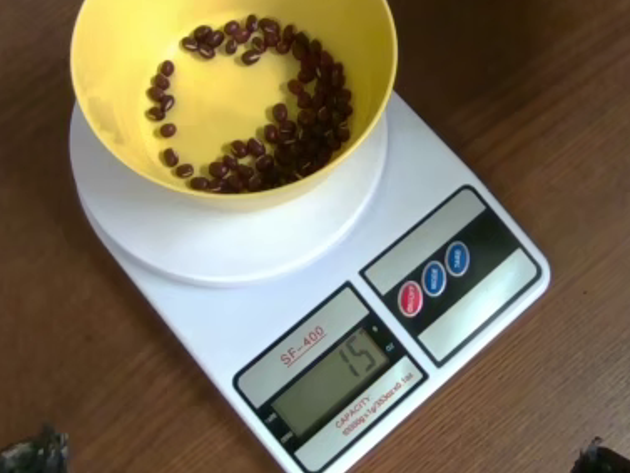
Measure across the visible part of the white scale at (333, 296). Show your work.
Real size ≈ 15.1 cm
Opposite edges: (169, 325), (416, 116)
Size in the image = √((416 − 169)² + (325 − 116)²) = 324 px
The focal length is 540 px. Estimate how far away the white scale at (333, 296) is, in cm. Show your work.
Distance = focal length × real size / size in the image = 540 × 15.1 / 324 = 25.2 cm
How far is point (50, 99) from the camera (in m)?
0.29
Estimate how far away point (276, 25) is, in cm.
24.6
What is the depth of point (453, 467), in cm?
24.7
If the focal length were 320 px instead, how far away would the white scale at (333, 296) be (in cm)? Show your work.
Distance = focal length × real size / size in the image = 320 × 15.1 / 324 = 14.9 cm
